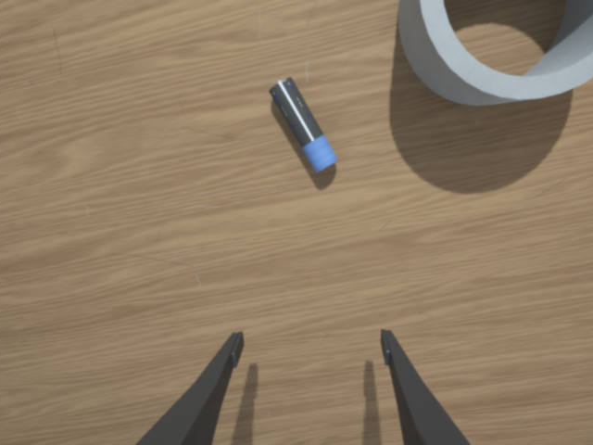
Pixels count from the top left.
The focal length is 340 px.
Comparing how far point <572, 57> and point <160, 25> are from the camera, the farther is point <160, 25>.
Comparing how far point <81, 260> and the battery at pixel <303, 123> are from the camera, the farther is point <81, 260>.
Comparing how far point <434, 342> and point <498, 156> are from the camera, the farther is point <434, 342>.
Point <541, 232> has a depth from the camera of 7.6 in.
Measured point to point, the battery at pixel <303, 123> and point <239, 247> are 3.5 in apart.
Taking depth into account, point <541, 232> and point <81, 260> are 11.5 in apart.
